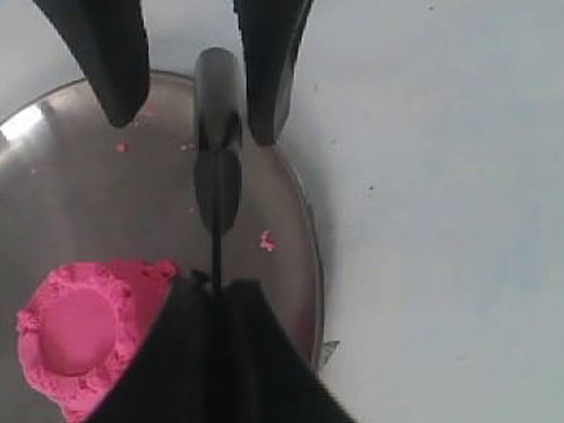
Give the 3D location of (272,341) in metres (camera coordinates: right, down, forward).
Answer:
(-0.001, 0.016, 0.097)

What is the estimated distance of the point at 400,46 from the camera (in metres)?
0.378

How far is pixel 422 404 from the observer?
0.324 metres

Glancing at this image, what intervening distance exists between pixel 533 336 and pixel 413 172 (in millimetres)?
84

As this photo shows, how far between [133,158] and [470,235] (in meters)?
0.180

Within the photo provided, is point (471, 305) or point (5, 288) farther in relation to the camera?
point (5, 288)

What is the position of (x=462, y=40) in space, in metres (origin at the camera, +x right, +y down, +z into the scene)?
(0.083, -0.080, 0.366)

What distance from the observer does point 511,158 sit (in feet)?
1.116

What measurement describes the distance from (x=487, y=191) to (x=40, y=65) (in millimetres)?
283

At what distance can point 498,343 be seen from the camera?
32.0 centimetres

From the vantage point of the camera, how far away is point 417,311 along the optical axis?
336 mm

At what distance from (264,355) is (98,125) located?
14.06 inches

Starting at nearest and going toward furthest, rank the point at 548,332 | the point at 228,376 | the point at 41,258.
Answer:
the point at 228,376 < the point at 548,332 < the point at 41,258

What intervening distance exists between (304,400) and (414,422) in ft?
0.823

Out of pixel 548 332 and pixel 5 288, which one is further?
pixel 5 288

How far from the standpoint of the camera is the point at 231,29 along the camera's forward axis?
1.376 feet

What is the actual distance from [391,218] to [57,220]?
0.185m

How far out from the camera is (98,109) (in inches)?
16.92

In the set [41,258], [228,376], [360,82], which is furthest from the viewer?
[41,258]

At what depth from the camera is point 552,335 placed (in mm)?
314

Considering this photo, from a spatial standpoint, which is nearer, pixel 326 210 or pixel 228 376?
pixel 228 376

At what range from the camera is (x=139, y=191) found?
15.99 inches

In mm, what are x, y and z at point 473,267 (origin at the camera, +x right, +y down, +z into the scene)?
(77, 22, 333)
